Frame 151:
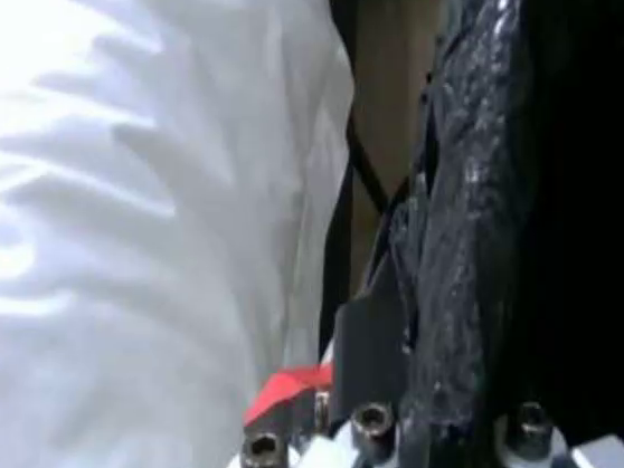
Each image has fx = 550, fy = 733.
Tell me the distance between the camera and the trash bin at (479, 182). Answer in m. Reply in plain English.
Roughly 0.092m from the viewpoint.
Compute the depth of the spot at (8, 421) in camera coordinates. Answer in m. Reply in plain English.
The spot at (8, 421) sits about 0.217m away.
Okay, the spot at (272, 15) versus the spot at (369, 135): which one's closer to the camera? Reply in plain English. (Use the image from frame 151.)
the spot at (272, 15)
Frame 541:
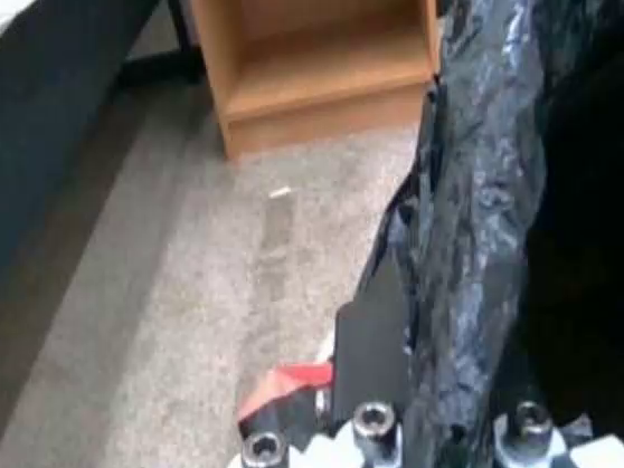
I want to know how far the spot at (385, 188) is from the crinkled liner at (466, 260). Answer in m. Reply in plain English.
Somewhere around 0.804m.
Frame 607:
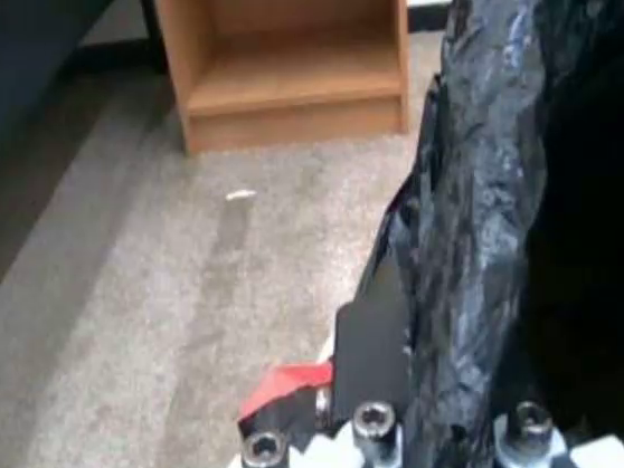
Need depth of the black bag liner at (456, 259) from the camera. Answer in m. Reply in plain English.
Depth: 0.086m.
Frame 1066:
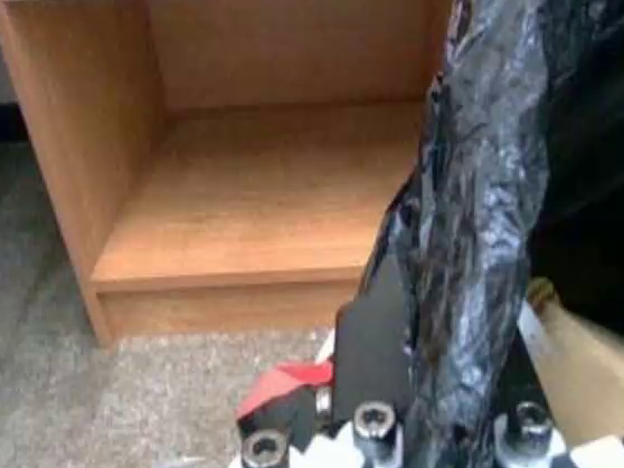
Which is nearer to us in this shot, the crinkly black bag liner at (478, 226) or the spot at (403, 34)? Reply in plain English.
The crinkly black bag liner at (478, 226), it seems.
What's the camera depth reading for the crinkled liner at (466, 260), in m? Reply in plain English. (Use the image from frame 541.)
About 0.085m from the camera.
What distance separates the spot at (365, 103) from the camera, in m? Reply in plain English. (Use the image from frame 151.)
It's roughly 1.206m from the lens.
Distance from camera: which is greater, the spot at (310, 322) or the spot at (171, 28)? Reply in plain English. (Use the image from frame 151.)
The spot at (310, 322) is the more distant one.
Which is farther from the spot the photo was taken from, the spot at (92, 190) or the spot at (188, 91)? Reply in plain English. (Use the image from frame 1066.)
It would be the spot at (188, 91).
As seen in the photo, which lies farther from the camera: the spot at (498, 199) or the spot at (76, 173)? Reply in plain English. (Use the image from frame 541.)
The spot at (76, 173) sits farther back.
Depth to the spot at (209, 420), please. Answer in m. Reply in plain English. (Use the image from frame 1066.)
It's 0.527m away.
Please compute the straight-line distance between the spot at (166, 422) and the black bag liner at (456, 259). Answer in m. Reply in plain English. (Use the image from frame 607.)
Around 0.570m.
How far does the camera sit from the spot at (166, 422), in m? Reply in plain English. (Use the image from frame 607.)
Around 0.604m.
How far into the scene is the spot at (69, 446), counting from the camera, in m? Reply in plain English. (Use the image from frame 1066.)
Depth: 0.523m.
